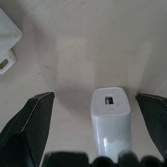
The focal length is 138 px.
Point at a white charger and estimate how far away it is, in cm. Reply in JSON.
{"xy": [110, 115], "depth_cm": 7.9}
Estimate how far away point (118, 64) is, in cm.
9.6
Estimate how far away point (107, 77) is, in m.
0.10
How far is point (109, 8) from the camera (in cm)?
8.0
